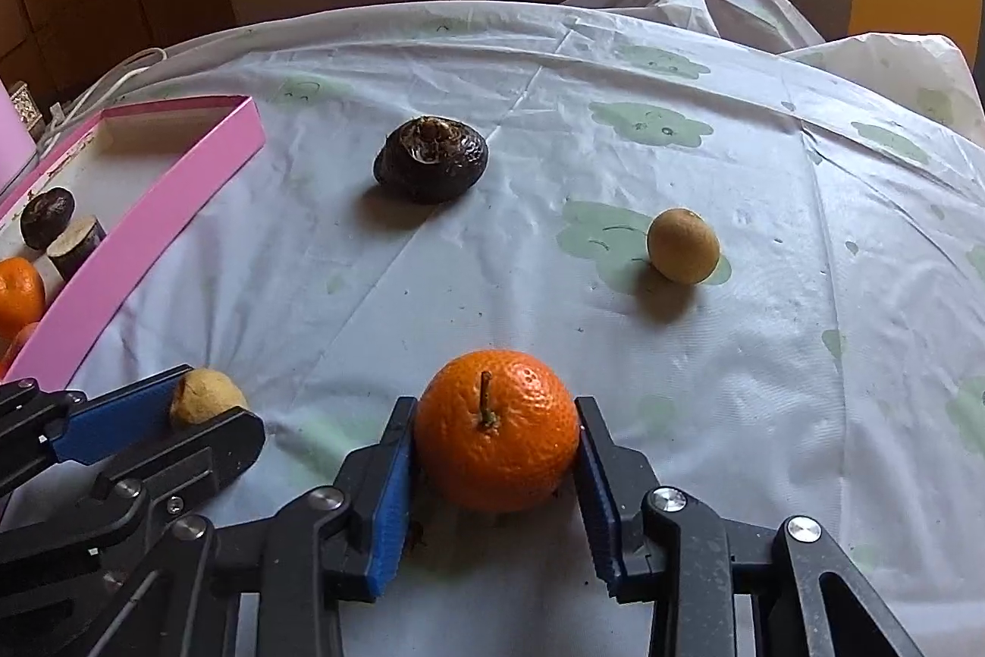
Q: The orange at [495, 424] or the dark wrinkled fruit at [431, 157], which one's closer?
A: orange
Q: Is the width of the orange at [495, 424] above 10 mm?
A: Yes
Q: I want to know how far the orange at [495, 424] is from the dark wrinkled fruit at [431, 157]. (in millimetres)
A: 124
